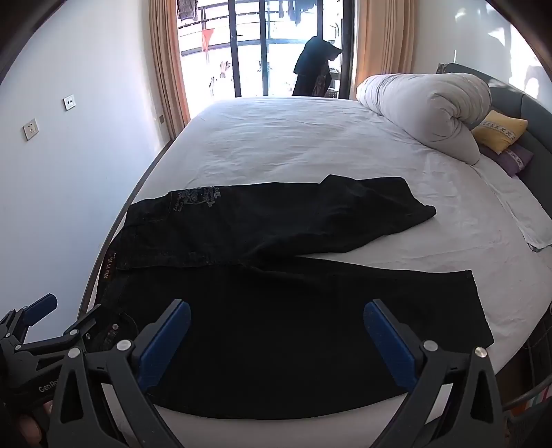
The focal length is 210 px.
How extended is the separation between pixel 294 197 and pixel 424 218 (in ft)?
0.984

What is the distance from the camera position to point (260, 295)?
0.272 m

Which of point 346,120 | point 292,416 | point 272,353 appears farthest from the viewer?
point 346,120

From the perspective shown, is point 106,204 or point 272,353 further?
point 106,204

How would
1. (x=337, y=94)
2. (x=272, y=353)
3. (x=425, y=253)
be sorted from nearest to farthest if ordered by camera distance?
(x=272, y=353) < (x=425, y=253) < (x=337, y=94)

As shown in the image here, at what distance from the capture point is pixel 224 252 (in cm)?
31.4

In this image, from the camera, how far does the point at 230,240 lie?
13.09 inches

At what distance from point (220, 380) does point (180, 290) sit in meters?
0.136

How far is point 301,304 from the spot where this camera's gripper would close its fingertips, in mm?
149

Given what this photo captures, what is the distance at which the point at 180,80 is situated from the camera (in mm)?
1549

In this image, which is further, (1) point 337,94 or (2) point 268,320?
(1) point 337,94

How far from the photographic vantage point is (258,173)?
48.4 centimetres

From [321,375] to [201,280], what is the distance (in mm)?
202

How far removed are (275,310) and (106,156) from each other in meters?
1.487

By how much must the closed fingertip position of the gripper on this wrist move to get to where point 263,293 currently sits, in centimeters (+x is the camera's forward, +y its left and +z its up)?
(14.6, 2.0, -3.7)

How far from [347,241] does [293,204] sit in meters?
0.130

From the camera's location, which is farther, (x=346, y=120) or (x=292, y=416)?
(x=346, y=120)

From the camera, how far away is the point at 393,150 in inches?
26.45

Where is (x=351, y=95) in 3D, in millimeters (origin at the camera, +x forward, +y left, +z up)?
(2174, -959, 1847)

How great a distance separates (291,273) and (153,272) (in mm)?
211

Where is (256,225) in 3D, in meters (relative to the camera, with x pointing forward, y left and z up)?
(0.358, 0.035, 0.021)

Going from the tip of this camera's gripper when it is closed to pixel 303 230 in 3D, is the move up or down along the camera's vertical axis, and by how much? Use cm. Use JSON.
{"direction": "up", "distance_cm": 4.9}

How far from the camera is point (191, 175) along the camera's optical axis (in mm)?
474

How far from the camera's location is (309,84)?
1.706 meters

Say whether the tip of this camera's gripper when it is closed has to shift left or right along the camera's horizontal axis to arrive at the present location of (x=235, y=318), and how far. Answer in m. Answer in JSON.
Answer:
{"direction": "left", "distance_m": 0.055}

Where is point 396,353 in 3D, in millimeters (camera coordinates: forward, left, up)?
(69, -50, -49)

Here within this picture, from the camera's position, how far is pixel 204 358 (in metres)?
0.213
